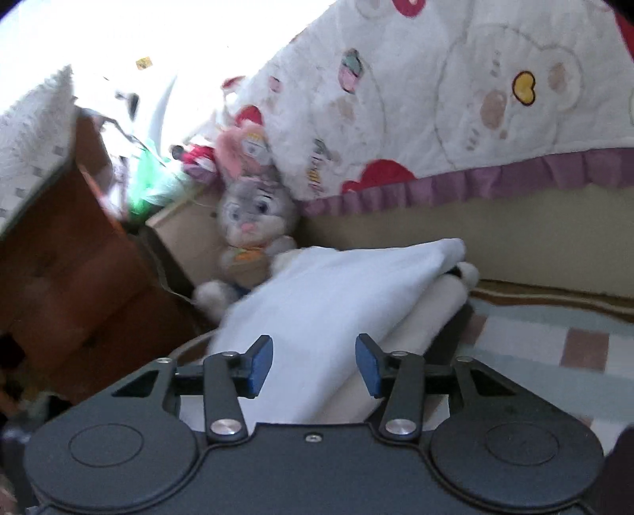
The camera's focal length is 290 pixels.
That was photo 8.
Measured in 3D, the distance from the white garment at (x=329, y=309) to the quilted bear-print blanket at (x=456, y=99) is 32.1cm.
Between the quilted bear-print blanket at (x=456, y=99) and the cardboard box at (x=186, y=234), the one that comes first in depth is the quilted bear-print blanket.
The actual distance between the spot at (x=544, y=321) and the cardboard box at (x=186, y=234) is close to 86.2cm.
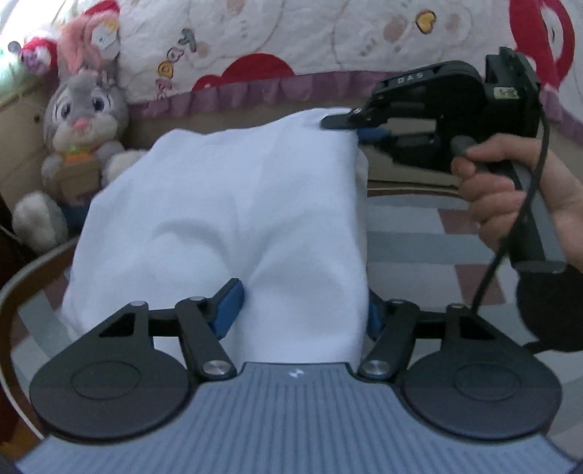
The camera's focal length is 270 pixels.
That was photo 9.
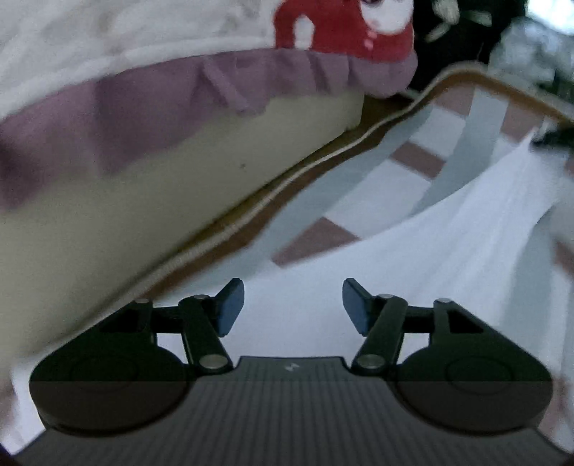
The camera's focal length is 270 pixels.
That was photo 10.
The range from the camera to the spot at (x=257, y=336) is 21.0cm.
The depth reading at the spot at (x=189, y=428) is 4.0cm.
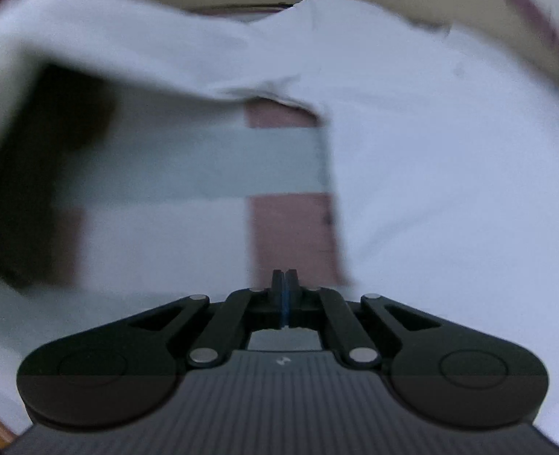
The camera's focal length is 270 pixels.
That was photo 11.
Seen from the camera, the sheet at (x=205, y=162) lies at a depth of 20.1cm.
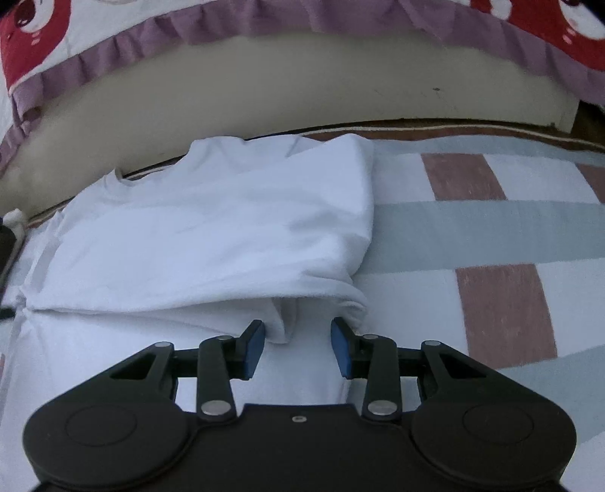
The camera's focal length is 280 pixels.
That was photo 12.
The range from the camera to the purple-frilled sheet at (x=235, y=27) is 19.6cm.
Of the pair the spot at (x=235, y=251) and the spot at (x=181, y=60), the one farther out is the spot at (x=181, y=60).
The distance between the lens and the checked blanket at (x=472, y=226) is 20.0cm.
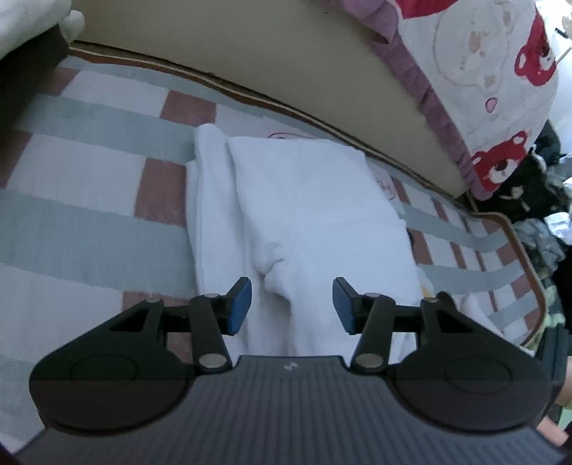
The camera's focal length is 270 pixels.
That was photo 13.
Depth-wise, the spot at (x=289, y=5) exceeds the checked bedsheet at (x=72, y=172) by 10.1cm.
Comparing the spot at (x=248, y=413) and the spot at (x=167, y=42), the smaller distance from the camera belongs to the spot at (x=248, y=413).
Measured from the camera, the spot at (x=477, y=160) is 55.2cm away.
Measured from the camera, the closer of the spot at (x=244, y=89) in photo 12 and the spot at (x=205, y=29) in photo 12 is the spot at (x=205, y=29) in photo 12.
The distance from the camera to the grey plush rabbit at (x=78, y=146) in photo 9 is 42.3cm.
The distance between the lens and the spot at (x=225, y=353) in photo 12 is 9.7cm.
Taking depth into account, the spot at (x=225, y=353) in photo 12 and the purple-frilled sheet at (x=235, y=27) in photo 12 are 28.2cm apart.
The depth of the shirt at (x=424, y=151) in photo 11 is 21.2cm.
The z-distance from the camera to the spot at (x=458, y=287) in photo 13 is 47.6cm.
